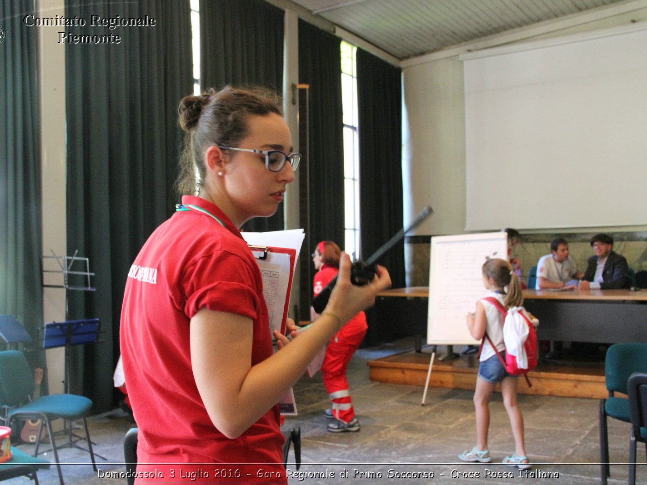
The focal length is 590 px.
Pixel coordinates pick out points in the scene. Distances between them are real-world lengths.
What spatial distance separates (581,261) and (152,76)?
636cm

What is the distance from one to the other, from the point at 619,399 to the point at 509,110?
21.8ft

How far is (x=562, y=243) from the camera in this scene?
7080 mm

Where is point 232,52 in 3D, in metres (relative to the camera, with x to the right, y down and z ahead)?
(-1.06, -2.20, 6.84)

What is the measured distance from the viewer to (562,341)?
7138 mm

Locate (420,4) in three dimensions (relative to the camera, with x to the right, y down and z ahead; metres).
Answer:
(1.33, -3.26, 8.06)

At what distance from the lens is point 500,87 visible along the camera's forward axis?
9117 mm

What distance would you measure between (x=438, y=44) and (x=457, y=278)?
5.37 m

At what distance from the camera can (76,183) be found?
5015 mm

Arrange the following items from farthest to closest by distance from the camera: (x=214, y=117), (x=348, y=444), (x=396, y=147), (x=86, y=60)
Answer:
(x=396, y=147)
(x=86, y=60)
(x=348, y=444)
(x=214, y=117)

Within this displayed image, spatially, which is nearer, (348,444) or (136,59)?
(348,444)

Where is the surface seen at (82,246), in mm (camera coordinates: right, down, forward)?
(-2059, 35, 5062)

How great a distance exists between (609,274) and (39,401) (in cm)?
598

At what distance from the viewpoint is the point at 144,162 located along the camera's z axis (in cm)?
567

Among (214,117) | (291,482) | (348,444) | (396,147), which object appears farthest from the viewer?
(396,147)

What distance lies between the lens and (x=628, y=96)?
808 centimetres

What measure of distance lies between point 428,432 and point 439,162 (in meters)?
6.18

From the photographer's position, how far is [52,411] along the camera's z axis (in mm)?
3475

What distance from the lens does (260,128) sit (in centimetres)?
117

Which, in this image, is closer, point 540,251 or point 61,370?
point 61,370

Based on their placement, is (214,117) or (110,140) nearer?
(214,117)

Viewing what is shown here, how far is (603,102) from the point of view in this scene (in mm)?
8262

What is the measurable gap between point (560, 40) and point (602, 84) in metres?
0.90
